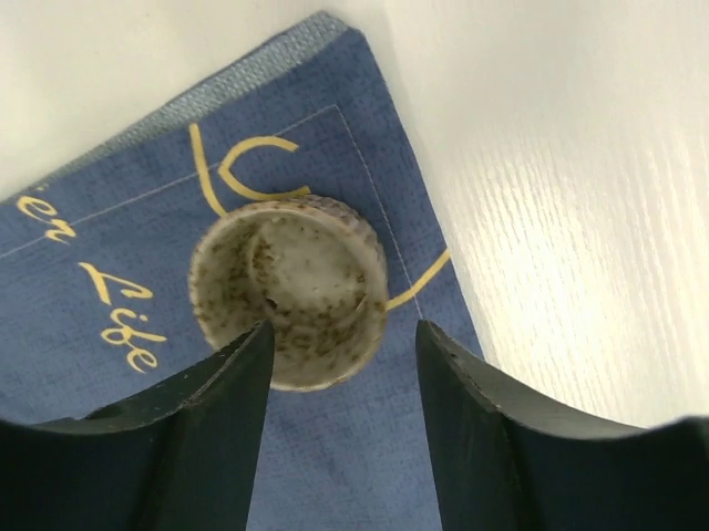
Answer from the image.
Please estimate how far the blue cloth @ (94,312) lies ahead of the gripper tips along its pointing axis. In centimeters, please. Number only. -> 4.0
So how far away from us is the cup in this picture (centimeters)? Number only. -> 17.7
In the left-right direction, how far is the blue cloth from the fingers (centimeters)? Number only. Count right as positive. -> -12.4
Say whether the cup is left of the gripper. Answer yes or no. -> yes
